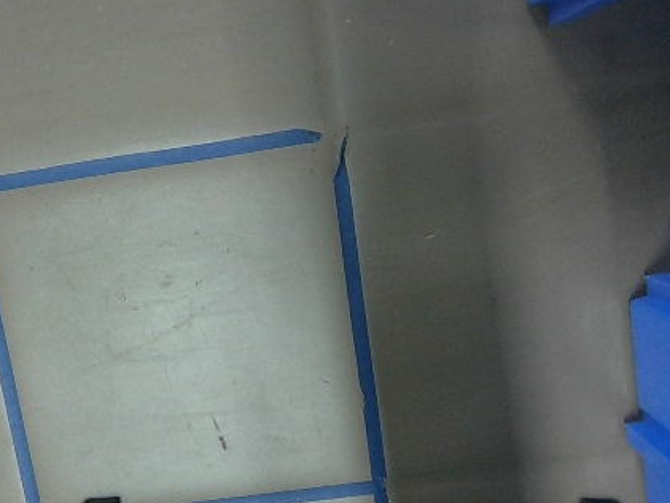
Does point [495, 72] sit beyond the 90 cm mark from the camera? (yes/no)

no

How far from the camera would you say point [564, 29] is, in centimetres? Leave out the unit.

45.7

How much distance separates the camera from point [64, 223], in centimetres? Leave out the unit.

46.4

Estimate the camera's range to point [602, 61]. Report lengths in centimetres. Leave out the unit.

46.0

